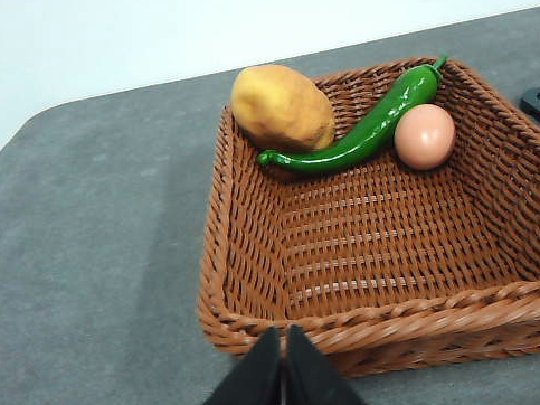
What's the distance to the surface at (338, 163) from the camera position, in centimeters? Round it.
38
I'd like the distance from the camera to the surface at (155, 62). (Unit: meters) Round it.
0.70
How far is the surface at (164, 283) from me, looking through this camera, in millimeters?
338
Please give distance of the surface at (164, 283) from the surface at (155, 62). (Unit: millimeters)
446
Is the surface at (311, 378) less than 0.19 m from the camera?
Yes.
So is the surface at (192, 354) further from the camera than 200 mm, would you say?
Yes.
